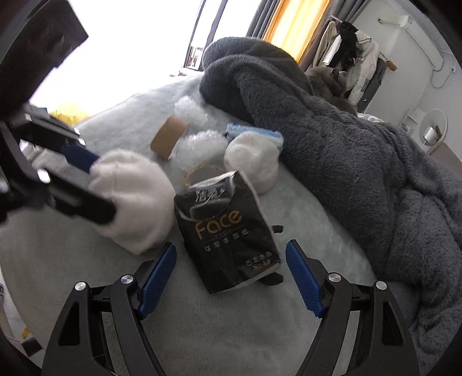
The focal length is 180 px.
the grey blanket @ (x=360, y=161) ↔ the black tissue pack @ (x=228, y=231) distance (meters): 0.22
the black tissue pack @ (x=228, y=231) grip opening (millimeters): 56
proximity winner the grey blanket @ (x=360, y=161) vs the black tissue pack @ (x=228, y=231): black tissue pack
